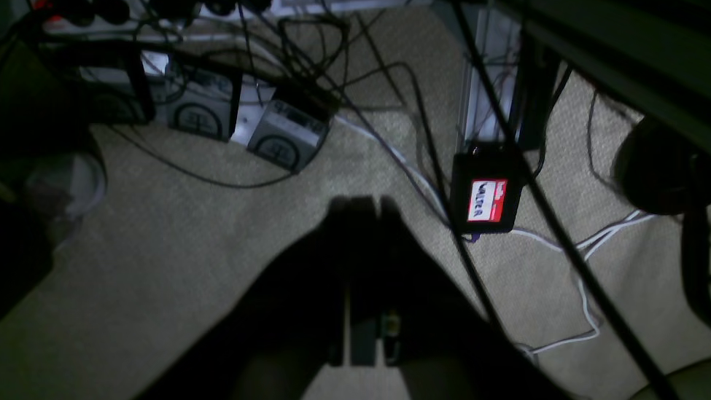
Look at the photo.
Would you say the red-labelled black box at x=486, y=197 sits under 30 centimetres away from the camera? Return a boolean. false
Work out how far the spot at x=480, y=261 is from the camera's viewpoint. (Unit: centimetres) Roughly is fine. 87
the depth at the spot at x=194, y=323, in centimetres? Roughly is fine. 97
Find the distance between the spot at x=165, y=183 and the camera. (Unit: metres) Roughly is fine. 0.76
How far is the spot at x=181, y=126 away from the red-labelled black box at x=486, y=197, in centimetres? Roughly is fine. 48
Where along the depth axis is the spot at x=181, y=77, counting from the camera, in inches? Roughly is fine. 23
